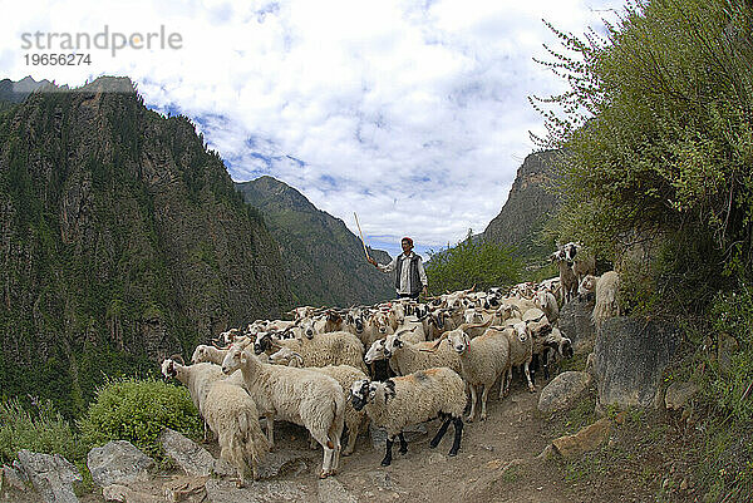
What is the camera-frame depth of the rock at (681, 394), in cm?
496.5
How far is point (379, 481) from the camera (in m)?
5.992
